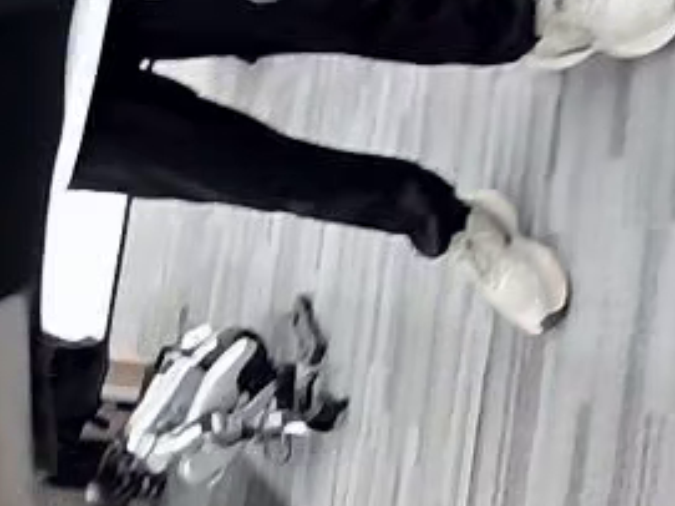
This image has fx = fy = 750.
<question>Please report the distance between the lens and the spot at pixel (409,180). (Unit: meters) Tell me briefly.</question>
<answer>The depth of the spot at pixel (409,180) is 1.265 m.</answer>
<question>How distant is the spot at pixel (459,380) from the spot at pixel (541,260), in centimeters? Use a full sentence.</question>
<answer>The straight-line distance between the spot at pixel (541,260) and the spot at pixel (459,380) is 28.5 cm.</answer>
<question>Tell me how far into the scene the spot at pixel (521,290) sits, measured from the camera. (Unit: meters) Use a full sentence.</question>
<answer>From the viewpoint of this photo, the spot at pixel (521,290) is 1.209 m away.</answer>
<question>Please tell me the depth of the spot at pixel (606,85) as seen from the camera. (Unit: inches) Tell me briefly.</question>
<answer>The spot at pixel (606,85) sits 45.9 in from the camera.</answer>
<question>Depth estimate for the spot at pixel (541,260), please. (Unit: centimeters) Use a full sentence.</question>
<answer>The range from the camera to the spot at pixel (541,260) is 120.6 cm.</answer>
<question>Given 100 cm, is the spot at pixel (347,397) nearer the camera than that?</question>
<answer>No.</answer>
